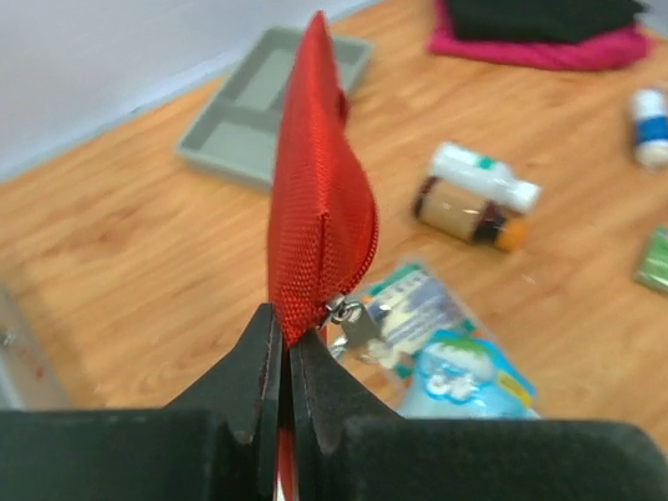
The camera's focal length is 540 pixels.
I need to know: is pixel (467,470) nearer the camera than pixel (167,119) is?
a) Yes
b) No
a

Estimate the camera's range to pixel (631,53).
a) 62.2 cm
b) 29.3 cm
c) 13.8 cm
d) 6.5 cm
a

Find how much deeper pixel (485,319) is than pixel (287,180) in this image.
a) 56.3 cm
b) 35.3 cm
c) 89.8 cm
d) 22.2 cm
b

Identify the one closer to the camera: pixel (561,465) or pixel (487,181).
a) pixel (561,465)
b) pixel (487,181)
a

